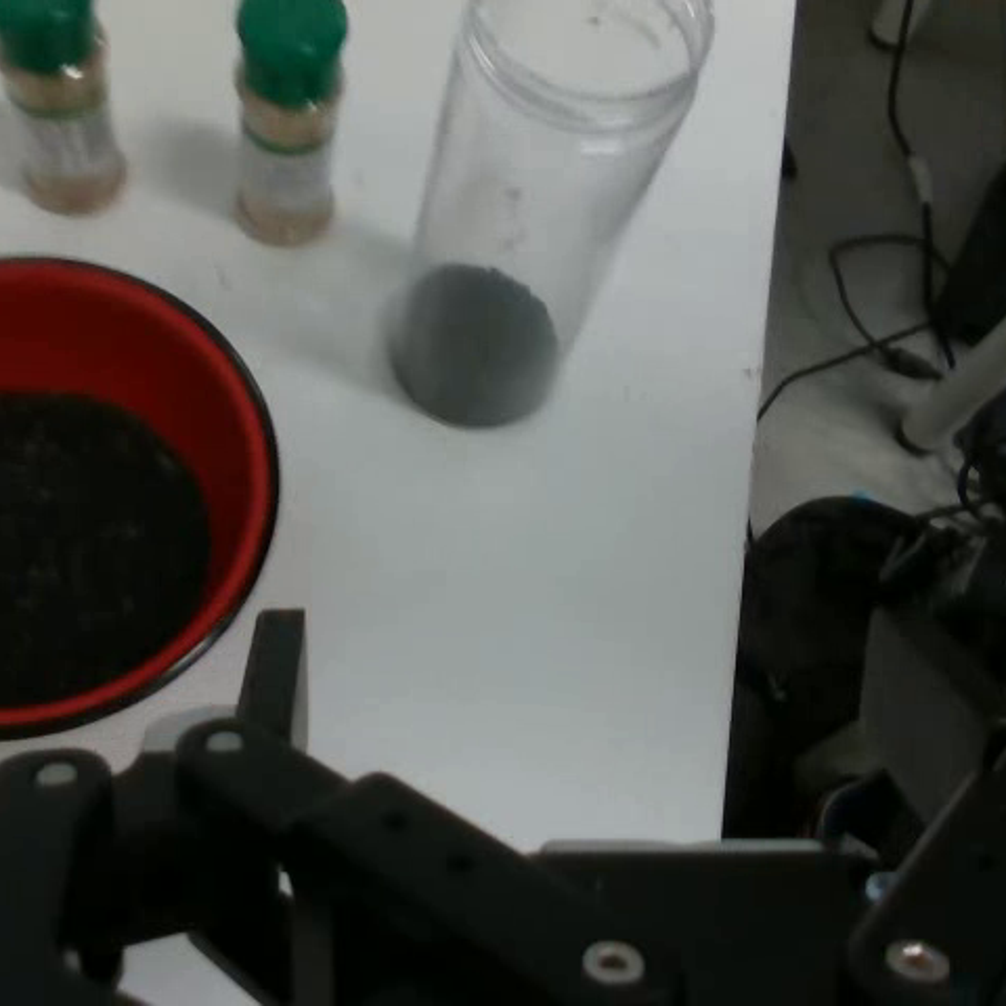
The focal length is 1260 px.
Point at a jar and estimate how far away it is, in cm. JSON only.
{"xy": [527, 208], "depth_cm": 34.3}
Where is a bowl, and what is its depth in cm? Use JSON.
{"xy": [3, 491], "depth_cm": 39.3}
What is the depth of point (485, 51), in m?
0.308
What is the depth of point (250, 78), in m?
0.413
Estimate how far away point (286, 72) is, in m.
0.402
